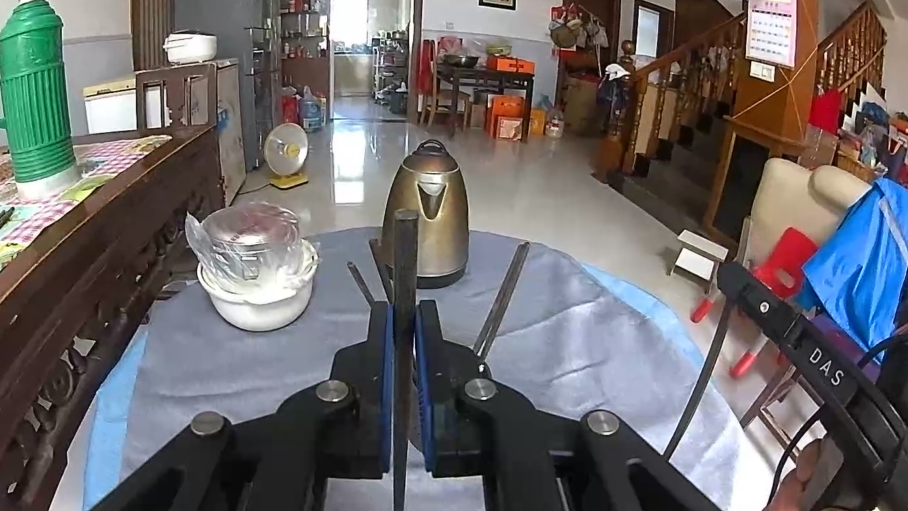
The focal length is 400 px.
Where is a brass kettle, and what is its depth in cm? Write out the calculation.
Position in the image: (428, 184)
Opposite edges: (423, 287), (428, 140)
Span in the image = √((428 - 423)² + (287 - 140)²) = 147 px
Real span ≈ 26.5 cm
Distance from the camera = focal length × real span / span in the image = 400 × 26.5 / 147 = 72.1 cm
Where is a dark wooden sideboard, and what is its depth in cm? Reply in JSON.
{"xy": [99, 275], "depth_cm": 40.2}
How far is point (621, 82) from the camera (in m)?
2.78
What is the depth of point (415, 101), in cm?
463.6
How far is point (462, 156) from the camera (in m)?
3.56
